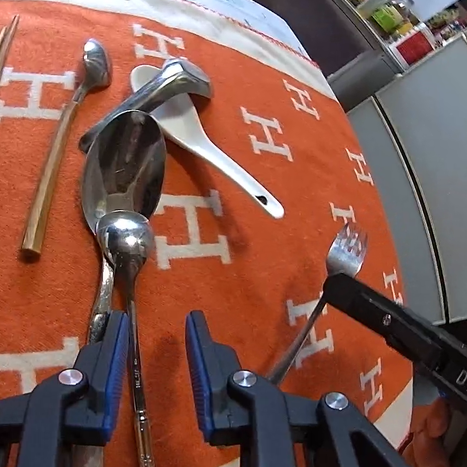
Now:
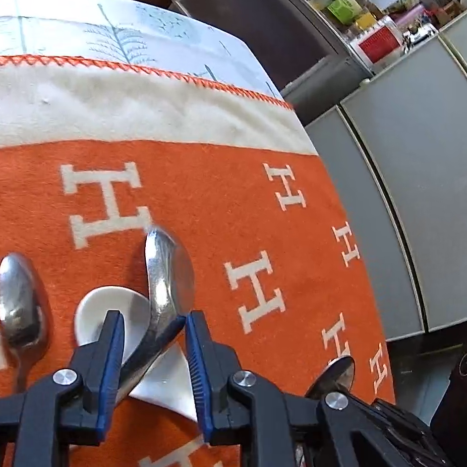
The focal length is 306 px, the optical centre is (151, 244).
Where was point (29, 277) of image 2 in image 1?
[105, 50]
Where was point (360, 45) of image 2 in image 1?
[397, 48]
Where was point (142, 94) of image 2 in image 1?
[192, 14]
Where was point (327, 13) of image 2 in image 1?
[372, 21]
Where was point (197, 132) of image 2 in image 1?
[229, 42]
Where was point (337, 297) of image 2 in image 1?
[347, 192]
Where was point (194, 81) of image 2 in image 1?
[232, 20]
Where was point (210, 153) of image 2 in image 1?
[237, 55]
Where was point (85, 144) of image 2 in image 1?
[150, 21]
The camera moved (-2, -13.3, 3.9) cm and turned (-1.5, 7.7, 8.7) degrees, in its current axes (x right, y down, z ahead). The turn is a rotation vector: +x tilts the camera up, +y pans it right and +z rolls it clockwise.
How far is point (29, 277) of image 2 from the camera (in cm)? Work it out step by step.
Match in image 1: (105, 50)
Lens distortion: too large to triangulate
Estimated depth ≈ 11.5 cm
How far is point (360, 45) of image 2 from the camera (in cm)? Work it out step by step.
Match in image 1: (397, 48)
Lens distortion: too large to triangulate
Estimated depth ≈ 49.7 cm
